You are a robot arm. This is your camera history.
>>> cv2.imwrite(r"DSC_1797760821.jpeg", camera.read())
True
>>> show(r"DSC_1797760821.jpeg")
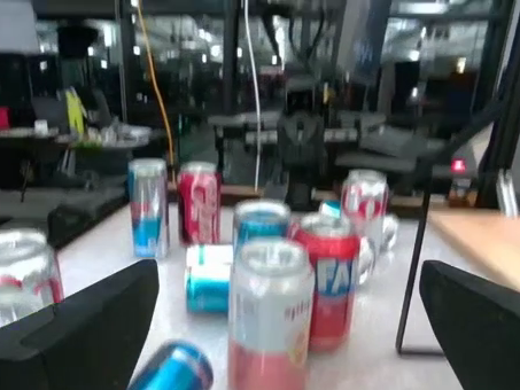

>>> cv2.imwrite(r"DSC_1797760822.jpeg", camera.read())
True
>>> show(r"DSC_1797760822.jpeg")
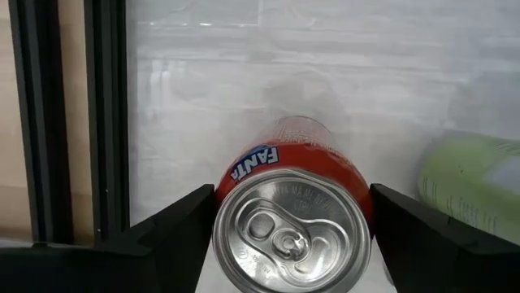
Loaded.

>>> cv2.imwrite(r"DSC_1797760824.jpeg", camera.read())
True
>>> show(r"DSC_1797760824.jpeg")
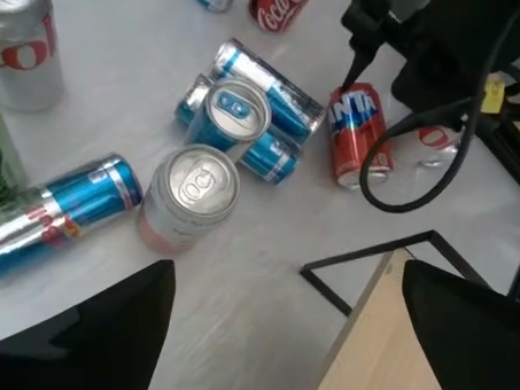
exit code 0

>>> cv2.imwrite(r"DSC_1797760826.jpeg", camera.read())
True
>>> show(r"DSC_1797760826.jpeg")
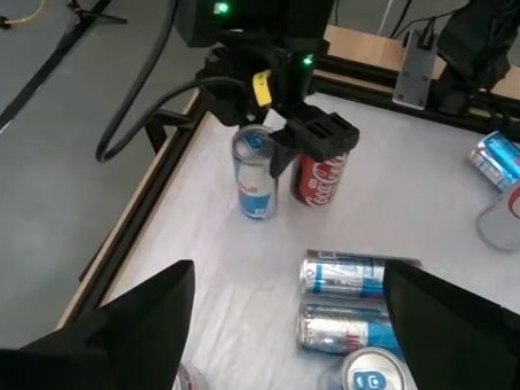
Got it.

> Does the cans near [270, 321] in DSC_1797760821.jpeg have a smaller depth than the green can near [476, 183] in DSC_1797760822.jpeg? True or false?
False.
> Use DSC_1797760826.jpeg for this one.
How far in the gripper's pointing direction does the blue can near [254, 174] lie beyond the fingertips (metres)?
0.301 metres.
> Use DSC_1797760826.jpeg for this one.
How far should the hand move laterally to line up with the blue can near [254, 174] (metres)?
0.009 metres left.
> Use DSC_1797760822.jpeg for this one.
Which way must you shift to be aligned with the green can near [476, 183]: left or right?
Right.
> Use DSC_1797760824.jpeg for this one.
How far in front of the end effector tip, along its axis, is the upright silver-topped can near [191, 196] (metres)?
0.149 metres.
